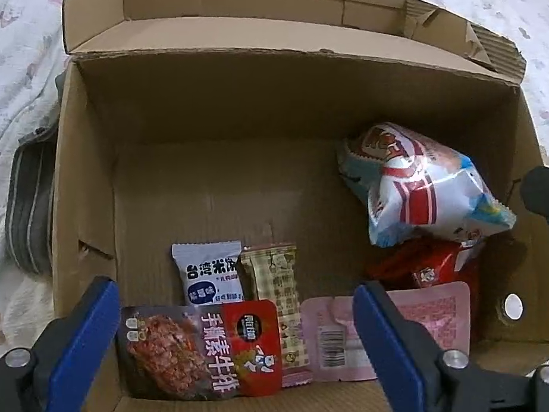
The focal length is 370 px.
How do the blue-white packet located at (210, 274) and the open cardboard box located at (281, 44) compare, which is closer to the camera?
open cardboard box
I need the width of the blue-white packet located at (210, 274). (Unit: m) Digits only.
0.035
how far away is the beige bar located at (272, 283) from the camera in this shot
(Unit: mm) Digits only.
225
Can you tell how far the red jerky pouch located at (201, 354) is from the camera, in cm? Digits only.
19.8
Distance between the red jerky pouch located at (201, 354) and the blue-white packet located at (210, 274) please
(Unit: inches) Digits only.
1.9
